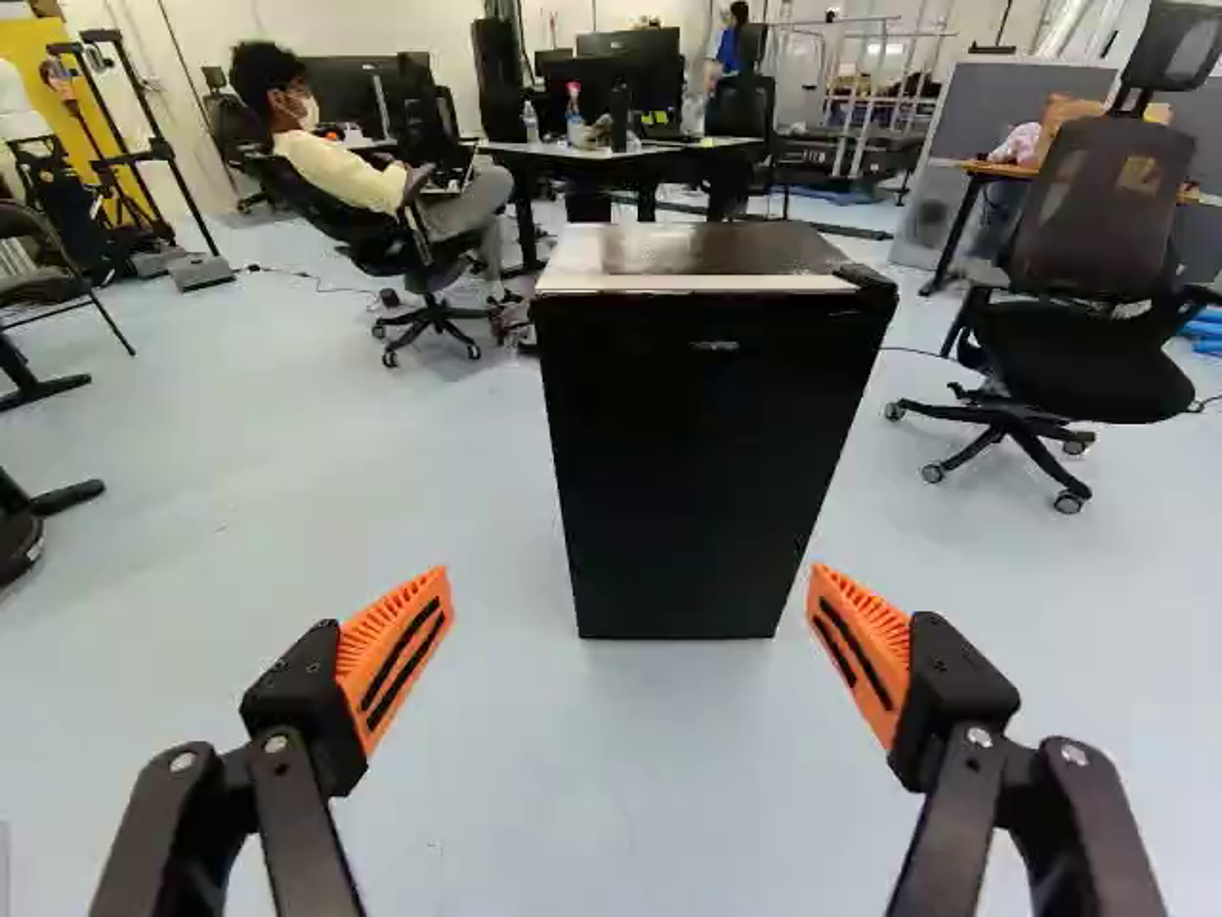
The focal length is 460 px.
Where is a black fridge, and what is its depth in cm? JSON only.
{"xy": [707, 459], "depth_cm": 73.4}
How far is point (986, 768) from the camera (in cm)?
9.8
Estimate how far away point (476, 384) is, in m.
2.061
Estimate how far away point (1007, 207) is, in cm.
277.5
